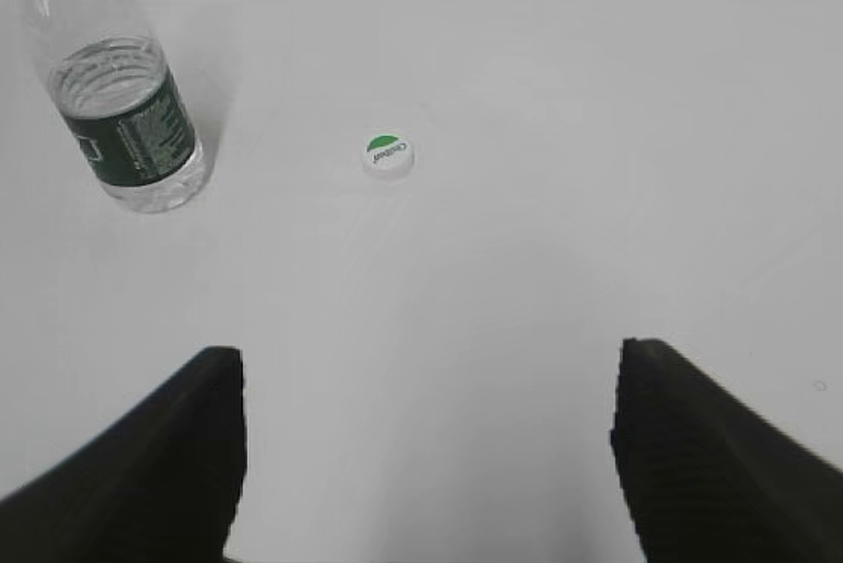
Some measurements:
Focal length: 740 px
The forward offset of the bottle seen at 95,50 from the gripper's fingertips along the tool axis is 24.5 centimetres.
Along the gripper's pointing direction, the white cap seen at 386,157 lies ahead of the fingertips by 31.4 centimetres.
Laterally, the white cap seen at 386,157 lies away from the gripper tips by 2.1 centimetres left.
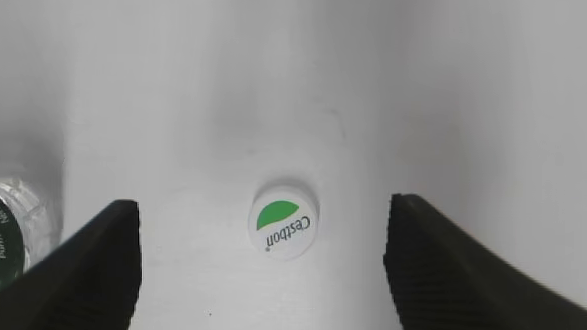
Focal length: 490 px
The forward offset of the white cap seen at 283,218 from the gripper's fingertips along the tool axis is 6.8 centimetres.
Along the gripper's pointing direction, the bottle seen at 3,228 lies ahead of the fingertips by 6.1 centimetres.
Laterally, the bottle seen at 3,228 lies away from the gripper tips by 10.0 centimetres left.
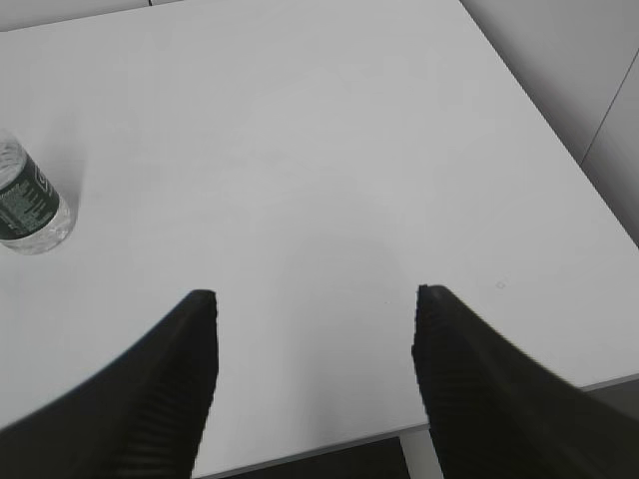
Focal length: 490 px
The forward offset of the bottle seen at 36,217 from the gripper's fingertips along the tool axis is 23.9 centimetres.
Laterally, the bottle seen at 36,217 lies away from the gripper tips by 20.2 centimetres left.
